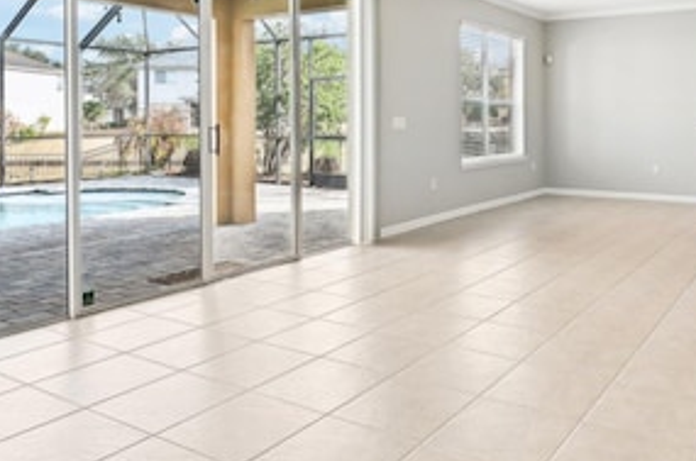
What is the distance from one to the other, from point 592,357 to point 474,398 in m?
0.75

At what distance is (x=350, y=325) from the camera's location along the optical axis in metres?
3.84

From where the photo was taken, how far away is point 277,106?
6.37 metres

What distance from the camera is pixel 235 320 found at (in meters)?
4.06

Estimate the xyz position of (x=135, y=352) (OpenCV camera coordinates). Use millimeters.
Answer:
(-1020, 575, 3622)

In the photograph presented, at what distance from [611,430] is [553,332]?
110cm

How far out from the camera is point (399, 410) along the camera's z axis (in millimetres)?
2739

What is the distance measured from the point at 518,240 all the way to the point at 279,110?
260 cm

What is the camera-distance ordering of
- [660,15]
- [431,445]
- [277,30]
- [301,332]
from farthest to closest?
[660,15], [277,30], [301,332], [431,445]

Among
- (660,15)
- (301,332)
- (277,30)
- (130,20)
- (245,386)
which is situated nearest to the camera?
(245,386)

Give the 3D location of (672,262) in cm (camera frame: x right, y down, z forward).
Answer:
(264, 26, 497)

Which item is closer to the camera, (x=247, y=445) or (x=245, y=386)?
(x=247, y=445)

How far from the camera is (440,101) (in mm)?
6935

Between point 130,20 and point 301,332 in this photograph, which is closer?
point 301,332

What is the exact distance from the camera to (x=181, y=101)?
15.7ft

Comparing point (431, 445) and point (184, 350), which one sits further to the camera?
point (184, 350)

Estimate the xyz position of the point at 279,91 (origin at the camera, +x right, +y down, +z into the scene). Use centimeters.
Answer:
(-60, -131, 605)

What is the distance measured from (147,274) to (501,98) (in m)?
5.45

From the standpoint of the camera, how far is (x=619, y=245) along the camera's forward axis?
5691mm

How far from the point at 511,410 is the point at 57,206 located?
9.84 ft

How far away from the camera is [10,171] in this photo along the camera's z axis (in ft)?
14.9

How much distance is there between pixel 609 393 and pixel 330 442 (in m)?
1.18

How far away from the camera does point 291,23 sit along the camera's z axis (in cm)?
532
